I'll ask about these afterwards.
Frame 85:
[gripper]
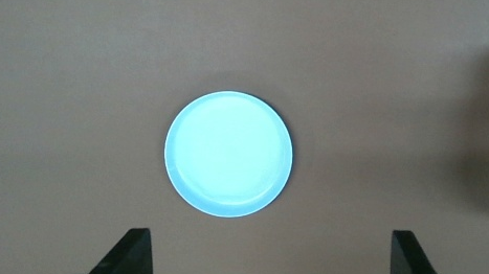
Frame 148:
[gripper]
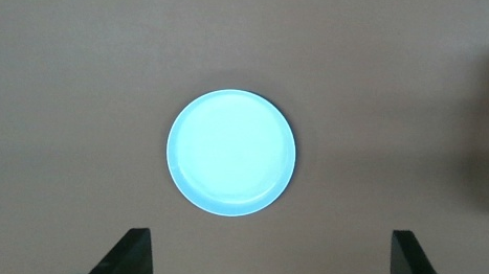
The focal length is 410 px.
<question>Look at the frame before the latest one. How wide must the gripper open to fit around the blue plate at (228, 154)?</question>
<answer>about 18.8 cm</answer>
